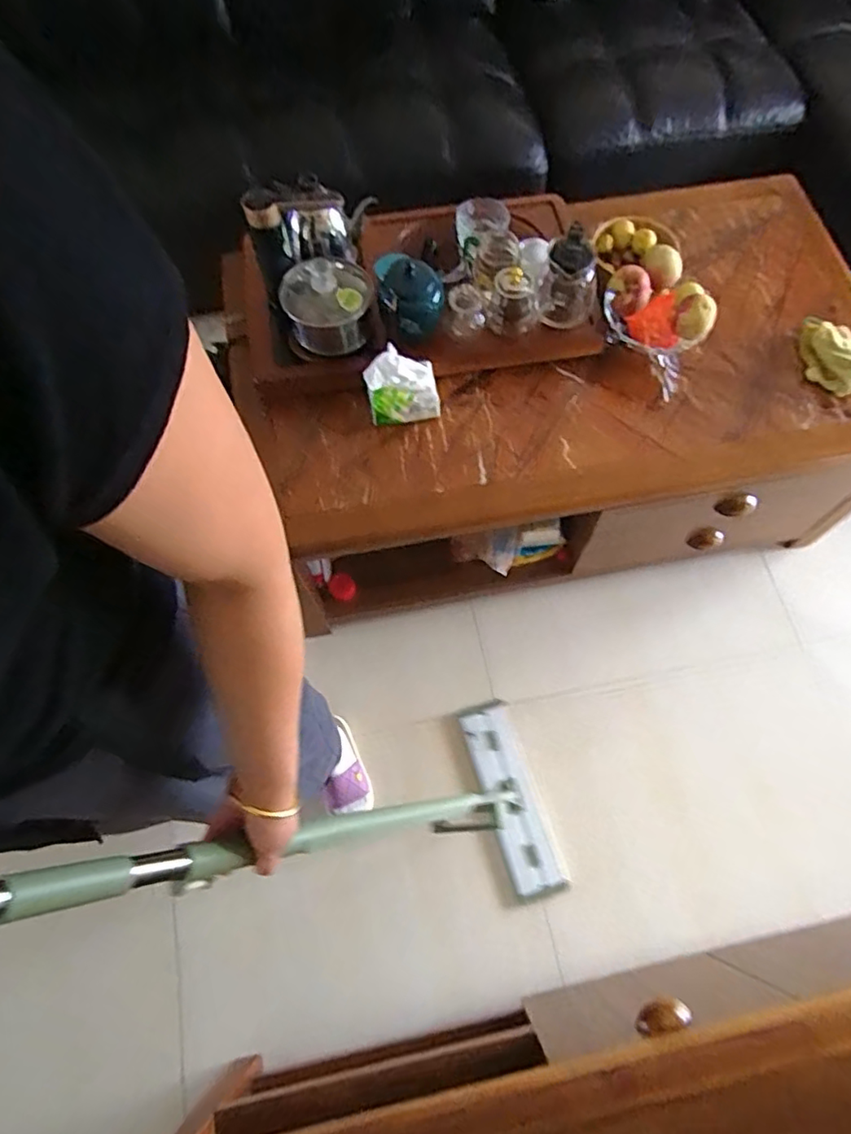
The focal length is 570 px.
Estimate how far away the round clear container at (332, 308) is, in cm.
107.4
